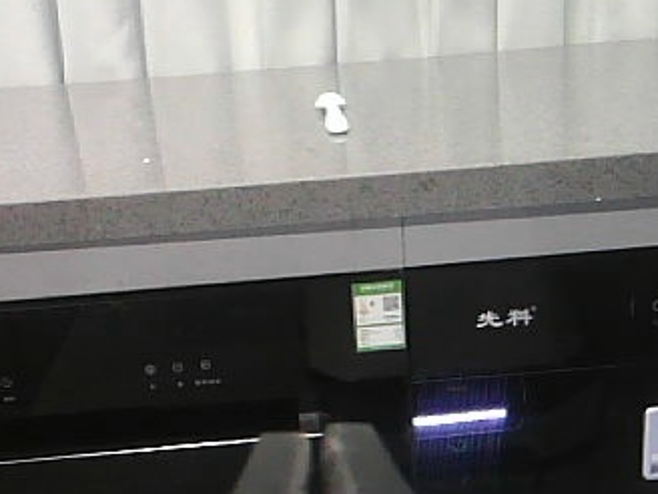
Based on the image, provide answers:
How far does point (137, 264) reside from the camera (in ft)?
2.79

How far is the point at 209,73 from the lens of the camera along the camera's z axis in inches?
56.09

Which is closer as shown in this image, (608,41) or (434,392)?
(434,392)

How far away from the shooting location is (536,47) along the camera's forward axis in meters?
1.44

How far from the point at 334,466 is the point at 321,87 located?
1.15m

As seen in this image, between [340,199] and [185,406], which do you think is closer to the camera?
[340,199]

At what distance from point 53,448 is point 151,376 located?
0.367ft

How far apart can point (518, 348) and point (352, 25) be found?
0.67 meters

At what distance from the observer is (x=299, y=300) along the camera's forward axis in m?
0.87

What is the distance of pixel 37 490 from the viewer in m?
0.90

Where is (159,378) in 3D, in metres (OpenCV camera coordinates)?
(-0.151, 0.117, 0.890)

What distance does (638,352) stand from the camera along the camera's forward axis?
0.91 m

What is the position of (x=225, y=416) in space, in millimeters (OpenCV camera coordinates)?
(-94, 154, 905)

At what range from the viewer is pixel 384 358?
89.6cm

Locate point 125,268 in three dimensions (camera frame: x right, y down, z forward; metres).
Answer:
(-0.174, 0.018, 0.852)

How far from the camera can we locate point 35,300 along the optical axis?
2.816ft

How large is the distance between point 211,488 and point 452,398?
233 mm

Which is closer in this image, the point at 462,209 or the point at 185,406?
the point at 462,209

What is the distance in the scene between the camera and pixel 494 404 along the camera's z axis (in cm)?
91.7

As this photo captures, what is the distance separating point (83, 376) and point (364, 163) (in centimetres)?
31.0

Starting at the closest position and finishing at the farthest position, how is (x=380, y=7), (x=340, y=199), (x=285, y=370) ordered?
(x=340, y=199), (x=285, y=370), (x=380, y=7)

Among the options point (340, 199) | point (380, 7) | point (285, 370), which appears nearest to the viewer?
point (340, 199)

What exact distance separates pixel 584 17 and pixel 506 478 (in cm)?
76.7
